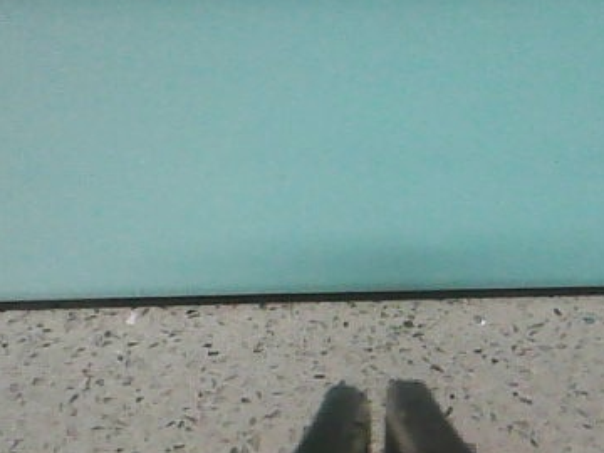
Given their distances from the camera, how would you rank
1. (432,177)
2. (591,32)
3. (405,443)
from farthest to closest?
(432,177), (591,32), (405,443)

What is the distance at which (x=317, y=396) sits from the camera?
0.19 metres

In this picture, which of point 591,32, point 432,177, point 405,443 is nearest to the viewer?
point 405,443

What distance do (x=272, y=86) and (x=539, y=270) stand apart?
82 millimetres

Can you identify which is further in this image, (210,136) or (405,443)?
(210,136)

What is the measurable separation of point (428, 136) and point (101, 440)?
0.10 meters

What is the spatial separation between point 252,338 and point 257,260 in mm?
19

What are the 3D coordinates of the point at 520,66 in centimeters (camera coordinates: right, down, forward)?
(4.5, -3.3, 16.9)

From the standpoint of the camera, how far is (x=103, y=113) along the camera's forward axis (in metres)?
0.18

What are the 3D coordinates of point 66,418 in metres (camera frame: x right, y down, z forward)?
(-0.051, 0.042, 0.184)

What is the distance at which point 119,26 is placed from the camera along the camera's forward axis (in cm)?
16.7

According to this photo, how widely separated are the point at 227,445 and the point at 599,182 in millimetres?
102

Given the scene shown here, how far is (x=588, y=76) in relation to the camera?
16.9 cm

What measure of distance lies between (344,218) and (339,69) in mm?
39

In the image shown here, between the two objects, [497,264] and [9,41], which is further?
[497,264]

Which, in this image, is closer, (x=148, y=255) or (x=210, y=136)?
(x=210, y=136)

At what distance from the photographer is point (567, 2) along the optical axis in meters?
0.16

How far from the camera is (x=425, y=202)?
19.0 cm

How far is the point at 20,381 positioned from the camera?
19.4 cm

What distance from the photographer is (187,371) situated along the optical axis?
0.20 metres

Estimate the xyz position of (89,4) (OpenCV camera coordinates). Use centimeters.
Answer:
(-4.0, -4.3, 16.5)

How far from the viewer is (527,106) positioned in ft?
0.57

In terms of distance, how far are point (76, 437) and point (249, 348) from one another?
43mm
